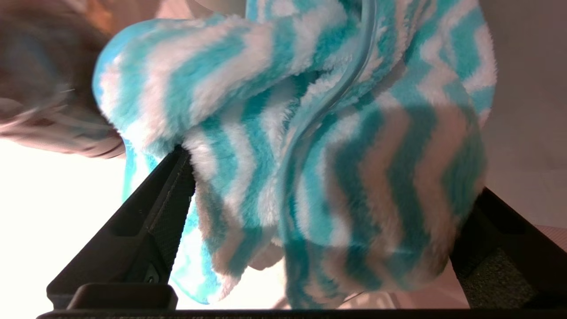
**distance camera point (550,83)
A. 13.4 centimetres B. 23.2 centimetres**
A

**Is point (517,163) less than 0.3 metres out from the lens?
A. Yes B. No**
A

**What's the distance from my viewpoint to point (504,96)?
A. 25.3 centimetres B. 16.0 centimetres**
B

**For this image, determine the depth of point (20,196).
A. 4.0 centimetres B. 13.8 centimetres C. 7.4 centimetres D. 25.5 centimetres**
D

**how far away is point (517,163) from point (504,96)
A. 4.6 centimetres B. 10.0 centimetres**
A

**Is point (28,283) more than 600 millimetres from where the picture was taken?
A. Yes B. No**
B

